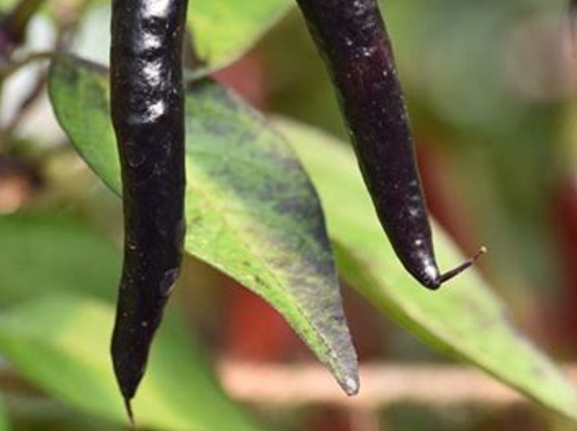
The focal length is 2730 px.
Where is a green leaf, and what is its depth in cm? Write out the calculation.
Pixel: (232, 201)
Opposite edges: (62, 57), (357, 374)
Size in pixels = sqrt((357 - 62)^2 + (374 - 57)^2) = 433 px
Actual size ≈ 5.4 cm
Depth = focal length * actual size / size in pixels = 2730 * 5.4 / 433 = 34.0 cm
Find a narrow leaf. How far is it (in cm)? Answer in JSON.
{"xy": [424, 309], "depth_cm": 37.2}
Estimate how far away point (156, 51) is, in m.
0.294
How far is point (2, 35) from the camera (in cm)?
39.0
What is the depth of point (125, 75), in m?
0.294
